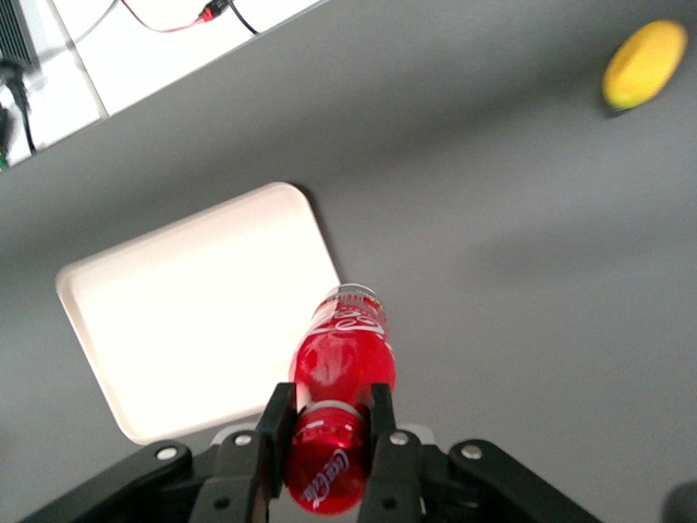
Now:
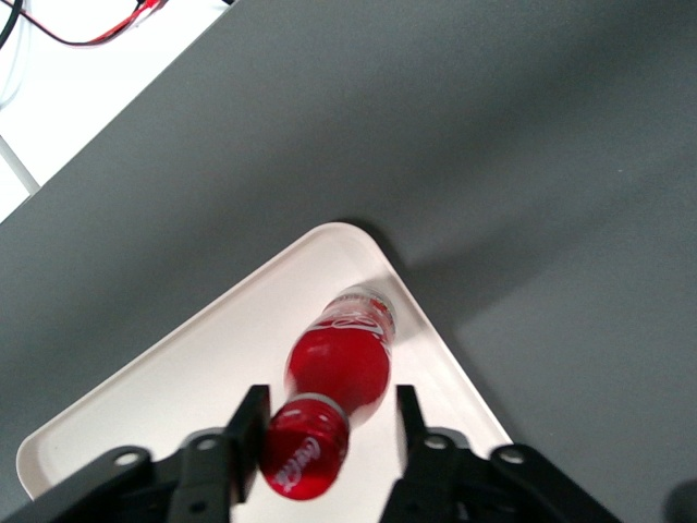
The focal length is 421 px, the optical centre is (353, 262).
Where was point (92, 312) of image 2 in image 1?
[127, 202]
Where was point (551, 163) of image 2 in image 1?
[415, 184]
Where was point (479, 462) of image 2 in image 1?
on the gripper
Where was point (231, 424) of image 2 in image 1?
on the gripper
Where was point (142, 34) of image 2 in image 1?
[197, 36]
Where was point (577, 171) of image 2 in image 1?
[428, 192]
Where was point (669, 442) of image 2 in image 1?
[440, 354]
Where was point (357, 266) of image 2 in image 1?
[295, 214]
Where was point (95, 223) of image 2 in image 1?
[142, 148]
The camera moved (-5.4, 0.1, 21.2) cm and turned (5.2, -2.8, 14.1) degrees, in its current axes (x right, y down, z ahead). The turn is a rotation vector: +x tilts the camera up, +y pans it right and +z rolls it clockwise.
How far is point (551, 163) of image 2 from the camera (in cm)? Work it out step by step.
In image 1: (415, 184)
Lens distortion: small
Without the rotation = (415, 184) rotated by (-5.2, 2.8, -14.1) degrees = (419, 207)
Parallax in x = 419 - 551 = -132 px
Pixels from centre = 419 - 353 = 66 px
Depth = (focal length * move right - pixels from centre * move ahead) / parallax = (421 * (-5.4) - 66 * 21.2) / (-132) = (-2273.4 - 1399.2) / (-132) = -3672.6 / (-132) = 27.8 cm
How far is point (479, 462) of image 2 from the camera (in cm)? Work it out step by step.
In image 1: it moves with the camera, so can't triangulate
Estimated depth ≈ 10.3 cm
